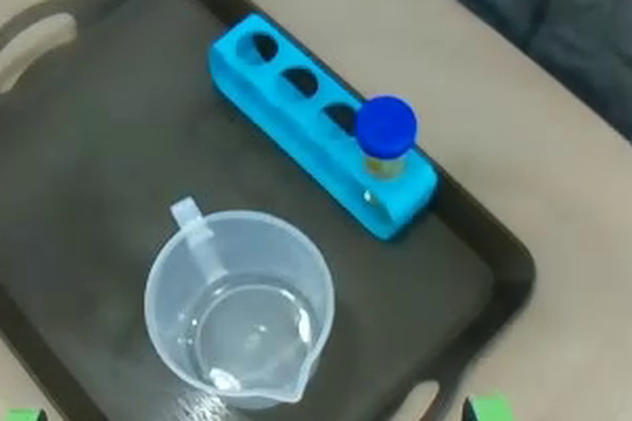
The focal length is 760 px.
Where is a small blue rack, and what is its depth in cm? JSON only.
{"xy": [279, 86], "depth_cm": 48.5}
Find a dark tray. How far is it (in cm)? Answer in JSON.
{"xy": [42, 185], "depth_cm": 53.6}
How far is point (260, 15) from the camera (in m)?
0.521
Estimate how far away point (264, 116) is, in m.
0.515
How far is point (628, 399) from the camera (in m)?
0.448
